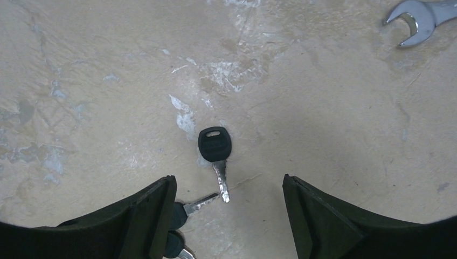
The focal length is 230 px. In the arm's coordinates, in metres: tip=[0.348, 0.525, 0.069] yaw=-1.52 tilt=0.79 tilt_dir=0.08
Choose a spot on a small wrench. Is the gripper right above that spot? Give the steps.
Small wrench: at (424, 14)
Going straight down, the gripper lands at: (232, 163)
Error right in the picture ≈ 0.149 m
Error up in the picture ≈ 0.116 m
Picture right, in the arm's axes = (cos(yaw), sin(yaw)) = (cos(-1.52), sin(-1.52)) = (0.051, -0.999)
Picture up, in the arm's axes = (-sin(yaw), cos(yaw)) = (0.999, 0.051)
Move = error right · picture right + error up · picture up = 0.149 · (0.051, -0.999) + 0.116 · (0.999, 0.051) = (0.123, -0.143) m
Goal = tip + move = (0.348, 0.525) + (0.123, -0.143) = (0.471, 0.382) m
Length of the move = √(0.123² + (-0.143)²) = 0.189 m
Lined up (within 0.02 m)? 0.189 ≥ 0.02, so no
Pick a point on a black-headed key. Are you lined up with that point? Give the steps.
Black-headed key: at (177, 245)
Going straight down, the gripper lands at: (232, 163)
Error right in the picture ≈ -0.047 m
Error up in the picture ≈ -0.072 m
Picture right, in the arm's axes = (cos(yaw), sin(yaw)) = (cos(-1.52), sin(-1.52)) = (0.051, -0.999)
Picture up, in the arm's axes = (-sin(yaw), cos(yaw)) = (0.999, 0.051)
Move = error right · picture right + error up · picture up = -0.047 · (0.051, -0.999) + (-0.072) · (0.999, 0.051) = (-0.074, 0.043) m
Goal = tip + move = (0.348, 0.525) + (-0.074, 0.043) = (0.274, 0.568) m
Length of the move = √((-0.074)² + 0.043²) = 0.086 m
Lined up (within 0.02 m)? 0.086 ≥ 0.02, so no
